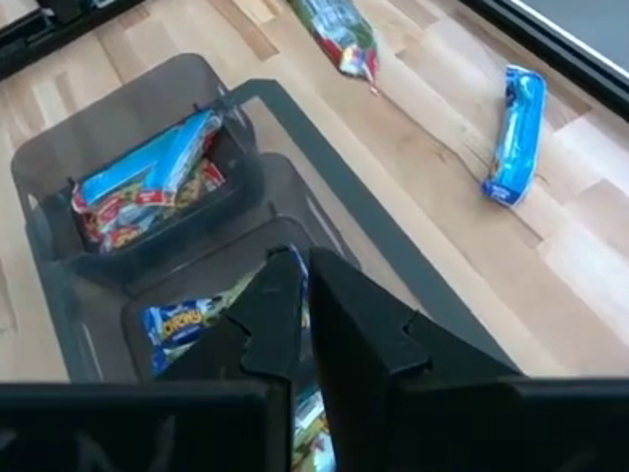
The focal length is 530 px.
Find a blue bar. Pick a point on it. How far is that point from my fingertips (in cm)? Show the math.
Where the fingertips would meet: pixel (314, 275), depth ≈ 10.9 cm
Blue bar: pixel (515, 137), depth ≈ 42.3 cm
Ahead = object depth − fingertip depth = 42.3 − 10.9 = 31.4 cm
Right of the fingertips ≈ 19.4 cm
Down from the fingertips ≈ -5.8 cm
Total distance = √(ahead² + right² + down²) = √(31.4² + 19.4² + (-5.8)²) = 37.4 cm
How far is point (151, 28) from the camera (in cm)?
64.0
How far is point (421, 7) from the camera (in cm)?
55.6
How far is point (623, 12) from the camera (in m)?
1.54
